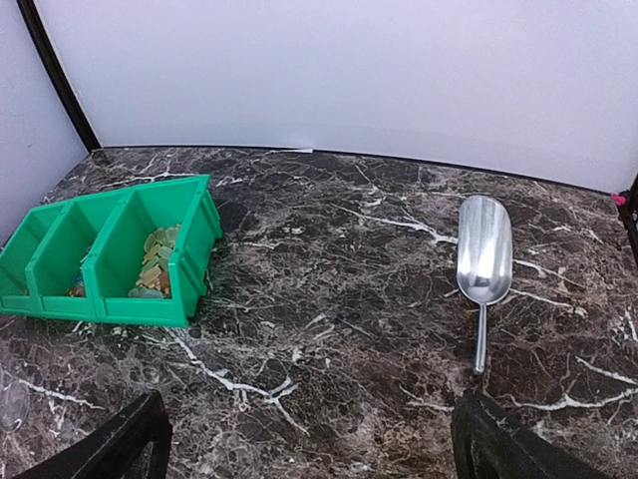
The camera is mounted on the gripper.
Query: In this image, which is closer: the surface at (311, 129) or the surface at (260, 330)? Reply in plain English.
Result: The surface at (260, 330).
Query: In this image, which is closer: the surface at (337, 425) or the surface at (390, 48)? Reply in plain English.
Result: The surface at (337, 425).
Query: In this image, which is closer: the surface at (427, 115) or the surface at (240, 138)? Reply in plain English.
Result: The surface at (427, 115).
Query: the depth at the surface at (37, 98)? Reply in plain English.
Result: Depth: 60.0 centimetres.
